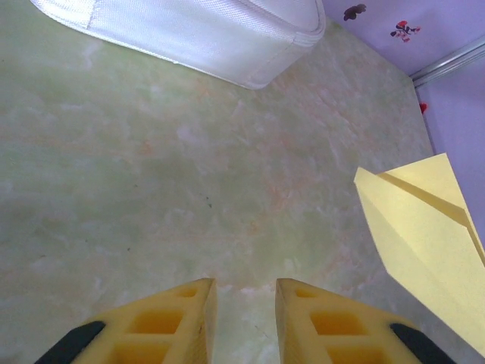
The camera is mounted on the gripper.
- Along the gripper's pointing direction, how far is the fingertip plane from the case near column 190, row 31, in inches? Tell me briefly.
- About 8.1 inches.
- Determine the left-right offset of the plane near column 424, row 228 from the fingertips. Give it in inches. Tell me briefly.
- Maybe 5.6 inches to the right.
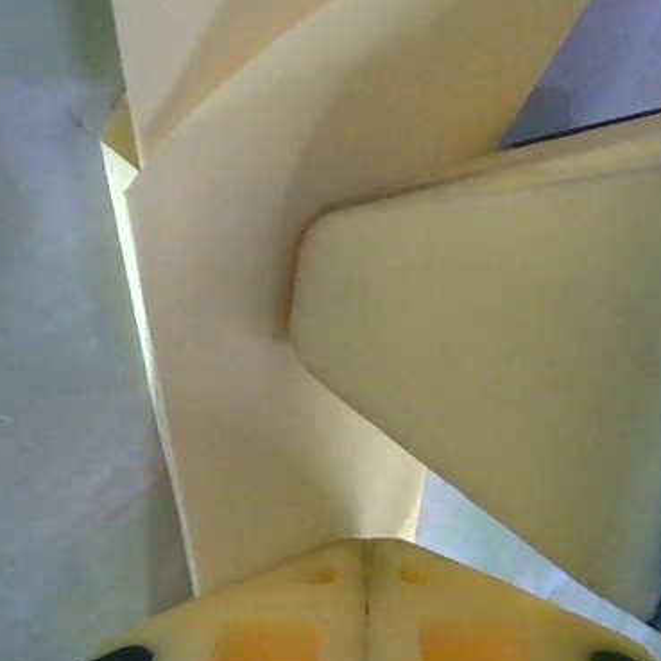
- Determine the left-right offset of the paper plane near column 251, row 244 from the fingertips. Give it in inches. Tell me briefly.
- Maybe 0.4 inches to the left.
